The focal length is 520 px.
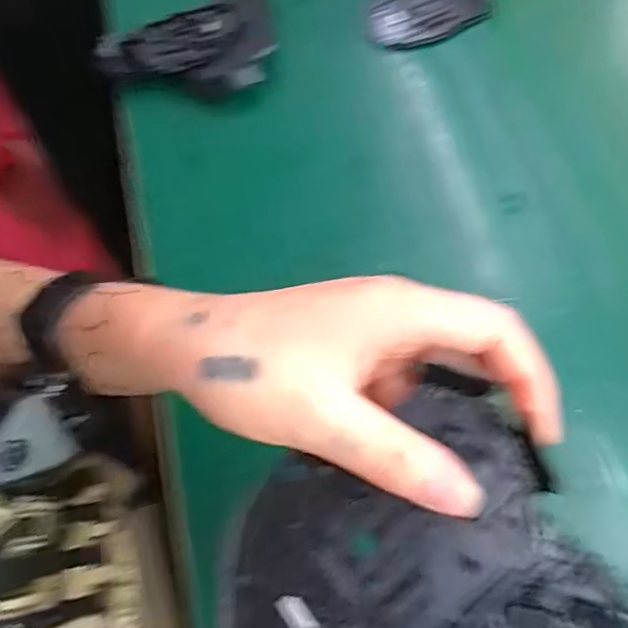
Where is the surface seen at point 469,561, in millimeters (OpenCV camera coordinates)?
(53, 79, 180)

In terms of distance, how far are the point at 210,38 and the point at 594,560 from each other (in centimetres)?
43.5

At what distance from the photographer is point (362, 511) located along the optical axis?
0.613ft

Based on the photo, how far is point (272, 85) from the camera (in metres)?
0.38

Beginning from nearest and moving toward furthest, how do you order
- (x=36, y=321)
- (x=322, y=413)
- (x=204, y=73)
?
(x=322, y=413), (x=36, y=321), (x=204, y=73)

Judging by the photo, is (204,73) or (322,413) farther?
(204,73)

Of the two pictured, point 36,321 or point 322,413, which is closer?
point 322,413

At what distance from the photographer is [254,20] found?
0.40 metres

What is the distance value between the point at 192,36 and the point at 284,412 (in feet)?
1.17

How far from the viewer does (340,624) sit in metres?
0.18

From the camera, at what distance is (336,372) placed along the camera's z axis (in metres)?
0.18

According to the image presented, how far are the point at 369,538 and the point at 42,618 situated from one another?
154 millimetres

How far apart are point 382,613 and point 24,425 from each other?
15.6 cm

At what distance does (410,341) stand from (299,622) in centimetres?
9.2

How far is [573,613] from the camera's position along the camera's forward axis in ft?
0.89

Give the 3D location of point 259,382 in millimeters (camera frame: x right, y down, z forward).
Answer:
(-15, 20, 180)

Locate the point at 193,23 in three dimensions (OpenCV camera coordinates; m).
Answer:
(-0.096, -0.243, 0.416)

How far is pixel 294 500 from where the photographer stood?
0.19 m

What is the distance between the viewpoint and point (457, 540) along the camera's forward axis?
181 millimetres

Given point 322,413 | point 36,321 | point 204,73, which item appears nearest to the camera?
point 322,413

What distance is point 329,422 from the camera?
6.84 inches

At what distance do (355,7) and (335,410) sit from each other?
0.37m
